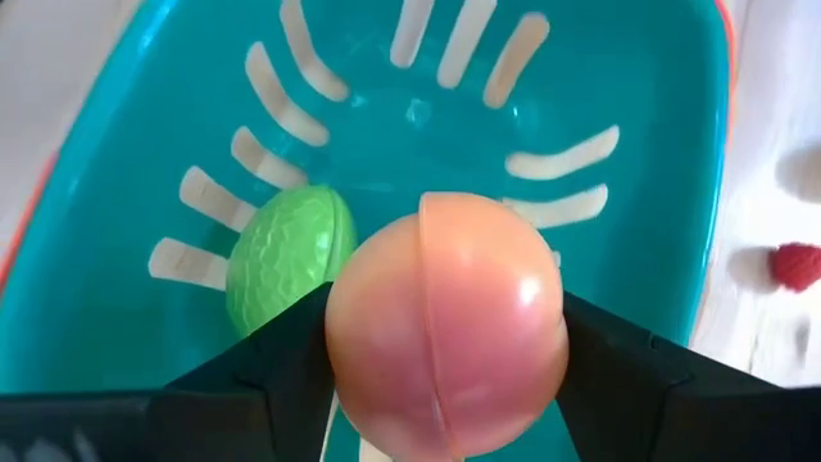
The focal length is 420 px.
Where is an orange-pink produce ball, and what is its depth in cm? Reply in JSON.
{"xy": [445, 331], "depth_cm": 7.2}
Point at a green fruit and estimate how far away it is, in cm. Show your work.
Pixel: (295, 248)
Opposite edges: (227, 287), (347, 209)
Size in the image = √((347 - 227)² + (287 - 209)²) = 143 px
Actual size ≈ 5.3 cm
Distance from the camera = focal length × actual size / size in the image = 420 × 5.3 / 143 = 15.6 cm
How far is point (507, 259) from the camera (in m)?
0.077
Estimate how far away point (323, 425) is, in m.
0.085
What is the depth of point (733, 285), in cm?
23.0
